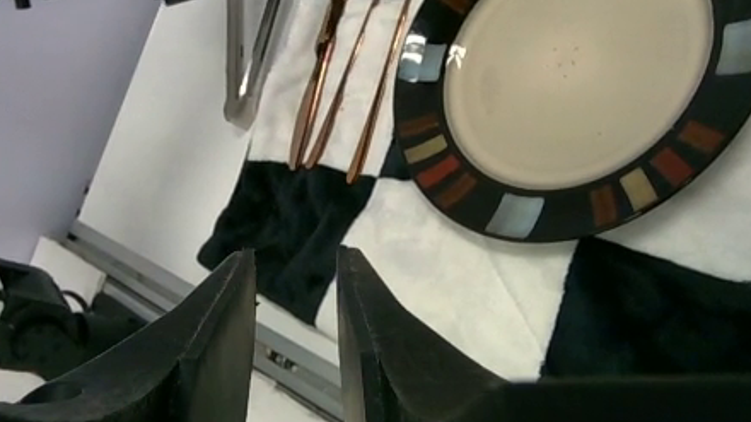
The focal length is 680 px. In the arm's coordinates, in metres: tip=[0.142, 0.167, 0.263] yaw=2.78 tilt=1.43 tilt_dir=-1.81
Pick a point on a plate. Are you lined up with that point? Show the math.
Plate: at (591, 53)
Spot straight below the gripper: (668, 404)
Offset right in the image ≈ 0.010 m (measured in the arm's xy plane; from this camera angle, the point appears left of the landing spot)
Offset up in the image ≈ 0.186 m
Image right, in the arm's axes = (cos(yaw), sin(yaw)) = (cos(2.78), sin(2.78)) = (-0.935, 0.354)
Image up, in the arm's axes = (-sin(yaw), cos(yaw)) = (-0.354, -0.935)
Move = offset right × image right + offset up × image up = 0.010 × (-0.935, 0.354) + 0.186 × (-0.354, -0.935) = (-0.075, -0.170) m
Target = tip + move = (0.142, 0.167) + (-0.075, -0.170) = (0.067, -0.003) m
Length of the move = √((-0.075)² + (-0.170)²) = 0.186 m
Lined up (within 0.02 m)? 0.186 ≥ 0.02, so no
